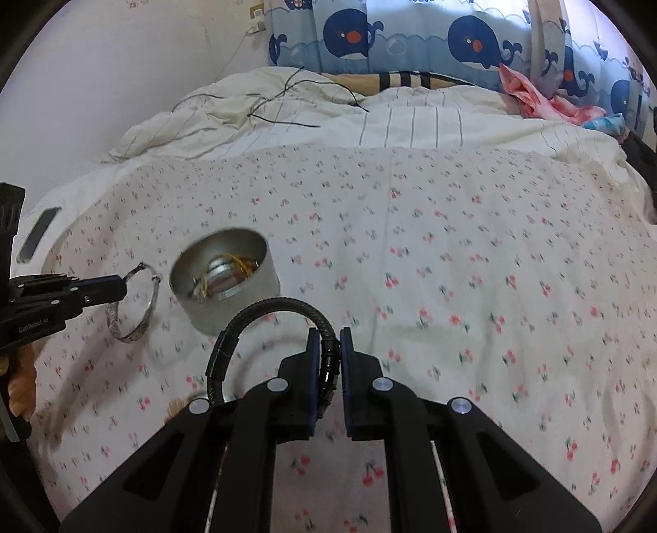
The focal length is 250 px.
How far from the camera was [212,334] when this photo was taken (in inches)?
7.99

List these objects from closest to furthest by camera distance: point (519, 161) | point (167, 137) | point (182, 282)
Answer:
1. point (182, 282)
2. point (519, 161)
3. point (167, 137)

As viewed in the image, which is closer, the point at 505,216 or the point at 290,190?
the point at 505,216

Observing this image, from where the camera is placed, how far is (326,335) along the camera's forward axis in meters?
0.121

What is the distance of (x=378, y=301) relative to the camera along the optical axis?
0.194m

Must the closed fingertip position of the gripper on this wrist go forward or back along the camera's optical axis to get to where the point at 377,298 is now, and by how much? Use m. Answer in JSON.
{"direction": "forward", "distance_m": 0.067}

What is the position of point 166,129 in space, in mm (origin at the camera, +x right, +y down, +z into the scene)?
(-481, -430, 536)

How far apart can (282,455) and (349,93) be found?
0.947 meters

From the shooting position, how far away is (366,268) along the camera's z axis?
224 mm

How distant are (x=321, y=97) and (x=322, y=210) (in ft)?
2.193

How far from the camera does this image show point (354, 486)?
0.111 m

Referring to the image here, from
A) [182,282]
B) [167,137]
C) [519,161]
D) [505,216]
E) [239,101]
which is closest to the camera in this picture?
[182,282]

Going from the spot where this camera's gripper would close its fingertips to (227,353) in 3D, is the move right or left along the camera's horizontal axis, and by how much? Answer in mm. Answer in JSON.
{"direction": "left", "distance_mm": 60}

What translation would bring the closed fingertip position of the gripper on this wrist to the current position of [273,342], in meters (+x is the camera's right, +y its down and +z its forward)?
(-0.046, 0.018, 0.065)

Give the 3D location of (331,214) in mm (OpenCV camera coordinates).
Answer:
(2, -76, 311)

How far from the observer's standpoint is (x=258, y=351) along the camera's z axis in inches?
7.47

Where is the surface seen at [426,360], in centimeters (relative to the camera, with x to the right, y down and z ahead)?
(6.6, 5.9, 15.9)

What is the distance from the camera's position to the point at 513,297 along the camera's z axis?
174mm

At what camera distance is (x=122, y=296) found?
0.516ft

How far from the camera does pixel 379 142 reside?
1.560 ft

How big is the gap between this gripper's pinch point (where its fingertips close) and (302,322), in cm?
7.8

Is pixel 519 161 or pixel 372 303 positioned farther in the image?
pixel 519 161

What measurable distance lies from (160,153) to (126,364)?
2.024 feet

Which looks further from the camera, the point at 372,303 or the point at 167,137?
the point at 167,137

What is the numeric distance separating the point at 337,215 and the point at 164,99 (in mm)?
909

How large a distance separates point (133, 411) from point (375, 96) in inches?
37.15

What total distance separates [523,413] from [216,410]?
18.4 cm
